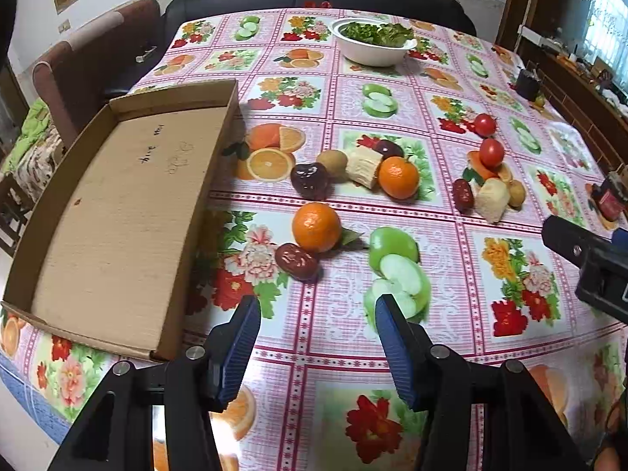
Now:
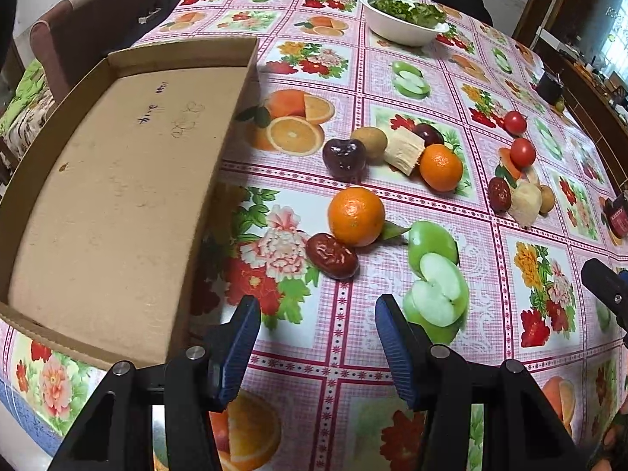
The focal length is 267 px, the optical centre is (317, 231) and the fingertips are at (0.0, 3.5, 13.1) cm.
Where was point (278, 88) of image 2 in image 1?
[257, 124]
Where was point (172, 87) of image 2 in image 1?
[166, 129]
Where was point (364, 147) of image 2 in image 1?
[325, 168]
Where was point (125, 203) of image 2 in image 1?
[130, 229]
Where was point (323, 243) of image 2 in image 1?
[287, 251]
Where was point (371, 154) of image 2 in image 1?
[332, 174]
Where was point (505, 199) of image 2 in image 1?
[467, 199]
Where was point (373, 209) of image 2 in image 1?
[327, 219]
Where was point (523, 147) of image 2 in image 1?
[490, 147]
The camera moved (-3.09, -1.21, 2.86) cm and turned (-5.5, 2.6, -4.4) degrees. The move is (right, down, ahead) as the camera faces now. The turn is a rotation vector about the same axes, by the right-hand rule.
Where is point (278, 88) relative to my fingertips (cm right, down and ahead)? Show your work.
In image 1: (257, 124)
Lens distortion: noticeable, but triangulation still works here
With the camera's turn undone = (257, 124) rotated by (5.5, -2.6, 4.4) degrees = (251, 86)
Shift in x = 251 − 278 = -27 px
Pixels from centre = 251 − 317 = -66 px
Depth = (focal length × move right − pixels from centre × move ahead) / shift = (267 × (-3.09) − (-66) × 2.86) / (-27) = (-825.03 − (-188.76)) / (-27) = -636.27 / (-27) = 23.6 cm
Right of the camera ≈ -3.8 cm
Down from the camera ≈ -14.2 cm
From the fingertips = (right, down, depth) − fingertips = (-3.8, -14.2, 23.6) − (0.0, 3.5, 13.1) = (-3.8, -17.7, 10.5) cm
Between the fingers? no
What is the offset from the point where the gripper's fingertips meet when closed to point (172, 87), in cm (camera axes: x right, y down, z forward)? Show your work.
In image 1: (166, 129)
Lens distortion: too large to triangulate
Depth ≈ 21.5 cm
Right of the camera ≈ -14.9 cm
Down from the camera ≈ -14.8 cm
From the fingertips = (right, down, depth) − fingertips = (-14.9, -14.8, 21.5) − (0.0, 3.5, 13.1) = (-14.9, -18.3, 8.4) cm
Between the fingers? no
